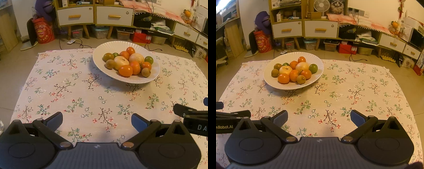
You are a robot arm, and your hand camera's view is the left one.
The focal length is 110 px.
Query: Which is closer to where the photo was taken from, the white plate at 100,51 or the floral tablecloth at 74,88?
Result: The floral tablecloth.
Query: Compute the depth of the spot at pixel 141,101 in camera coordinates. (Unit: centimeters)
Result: 27 cm.
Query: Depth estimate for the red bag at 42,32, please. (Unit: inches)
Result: 39 in.
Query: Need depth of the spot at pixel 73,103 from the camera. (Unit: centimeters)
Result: 25 cm.
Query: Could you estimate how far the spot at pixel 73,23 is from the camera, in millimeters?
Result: 934 mm.
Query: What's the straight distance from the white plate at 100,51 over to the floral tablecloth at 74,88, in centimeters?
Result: 15 cm.
